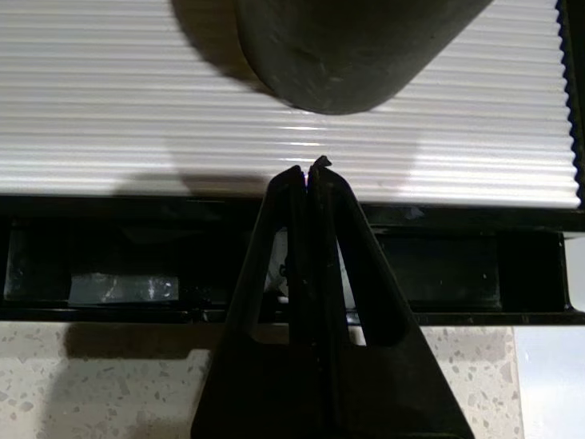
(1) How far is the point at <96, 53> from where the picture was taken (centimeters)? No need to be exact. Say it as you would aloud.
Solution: Sixteen centimetres
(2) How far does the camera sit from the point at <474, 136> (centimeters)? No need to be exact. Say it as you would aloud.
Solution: Sixteen centimetres
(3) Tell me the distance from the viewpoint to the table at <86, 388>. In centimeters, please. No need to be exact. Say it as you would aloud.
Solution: Twenty centimetres
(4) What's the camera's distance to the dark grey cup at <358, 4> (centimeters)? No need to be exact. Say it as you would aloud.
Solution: Ten centimetres
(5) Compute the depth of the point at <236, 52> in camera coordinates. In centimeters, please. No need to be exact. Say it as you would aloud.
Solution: Sixteen centimetres
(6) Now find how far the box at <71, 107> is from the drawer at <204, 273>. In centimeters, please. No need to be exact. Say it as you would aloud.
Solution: Eight centimetres
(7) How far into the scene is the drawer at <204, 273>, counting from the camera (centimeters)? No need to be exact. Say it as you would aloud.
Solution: Nineteen centimetres
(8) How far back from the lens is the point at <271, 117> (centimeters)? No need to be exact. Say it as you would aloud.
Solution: Sixteen centimetres
